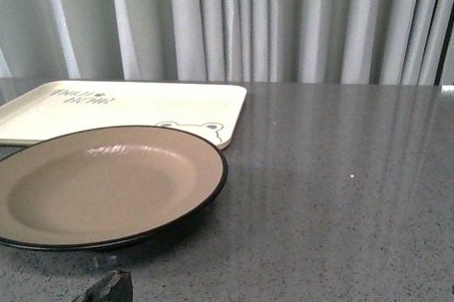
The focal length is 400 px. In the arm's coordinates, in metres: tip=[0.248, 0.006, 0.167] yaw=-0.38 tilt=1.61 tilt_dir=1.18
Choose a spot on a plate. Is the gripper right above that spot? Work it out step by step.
Plate: pixel (103, 187)
Going straight down, the gripper lands: below the picture
Gap right in the picture ≈ -0.158 m
Gap up in the picture ≈ 0.273 m
Picture right, in the arm's axes = (cos(yaw), sin(yaw)) = (cos(-0.38), sin(-0.38)) = (0.929, -0.371)
Picture up, in the arm's axes = (-sin(yaw), cos(yaw)) = (0.371, 0.929)
Move = gap right × picture right + gap up × picture up = -0.158 × (0.929, -0.371) + 0.273 × (0.371, 0.929) = (-0.045, 0.312) m
Goal = tip + move = (0.248, 0.006) + (-0.045, 0.312) = (0.203, 0.318) m
Distance to move = √((-0.045)² + 0.312²) = 0.315 m
Lined up (within 0.02 m)? 0.315 ≥ 0.02, so no
